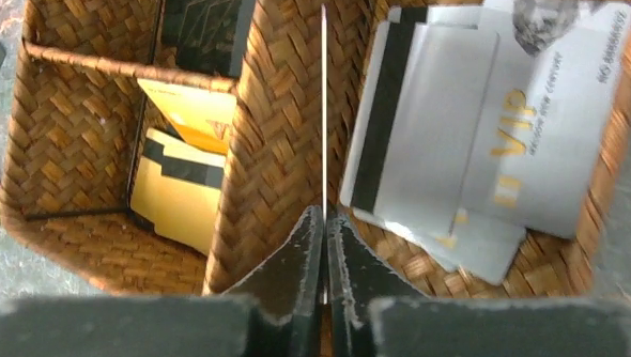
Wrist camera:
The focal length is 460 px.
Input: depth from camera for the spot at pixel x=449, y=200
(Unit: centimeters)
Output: Approx. 19 centimeters.
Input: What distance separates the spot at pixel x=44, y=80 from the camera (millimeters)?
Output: Approx. 245 millimeters.
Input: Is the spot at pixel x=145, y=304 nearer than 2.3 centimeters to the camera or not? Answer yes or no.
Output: No.
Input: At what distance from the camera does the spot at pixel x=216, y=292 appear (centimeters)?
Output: Approx. 16 centimeters.
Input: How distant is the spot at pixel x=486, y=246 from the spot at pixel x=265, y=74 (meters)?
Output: Approx. 0.11 meters.
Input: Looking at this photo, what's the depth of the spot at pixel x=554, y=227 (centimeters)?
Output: Approx. 17 centimeters.
